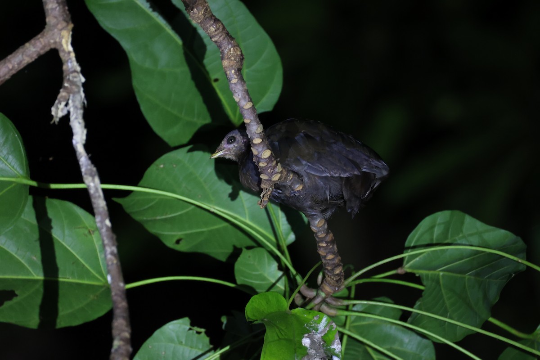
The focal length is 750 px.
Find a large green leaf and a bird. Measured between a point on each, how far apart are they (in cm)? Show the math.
Large green leaf: pixel (202, 208), depth ~ 127.0 cm
Bird: pixel (314, 177), depth ~ 109.6 cm
Gap across the image ~ 18.7 cm
Depth gap = 127.0 - 109.6 = 17.4 cm
Total distance = sqrt(gap across the image**2 + depth gap**2) = sqrt(18.7**2 + 17.4**2) = 25.5 cm
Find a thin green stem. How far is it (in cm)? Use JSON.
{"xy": [187, 278], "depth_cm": 118.3}
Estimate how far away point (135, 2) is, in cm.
118.7
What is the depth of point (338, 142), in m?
1.126
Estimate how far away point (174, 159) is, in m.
1.239
